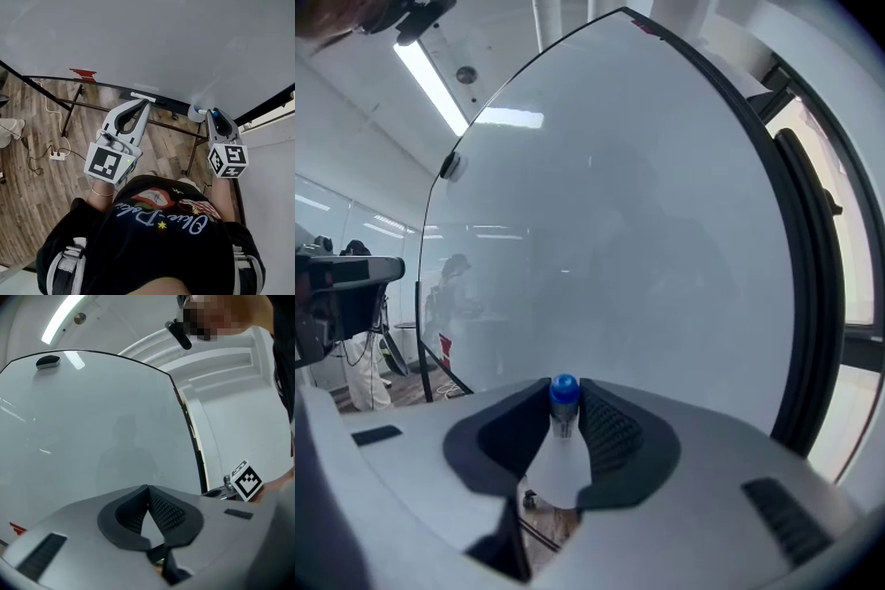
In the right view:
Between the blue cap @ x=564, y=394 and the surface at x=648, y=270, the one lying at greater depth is the surface at x=648, y=270.
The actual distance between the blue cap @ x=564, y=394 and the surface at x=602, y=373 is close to 2.7 in.
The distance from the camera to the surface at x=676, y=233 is 5.0 in.
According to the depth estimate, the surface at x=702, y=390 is 4.5 in from the camera.
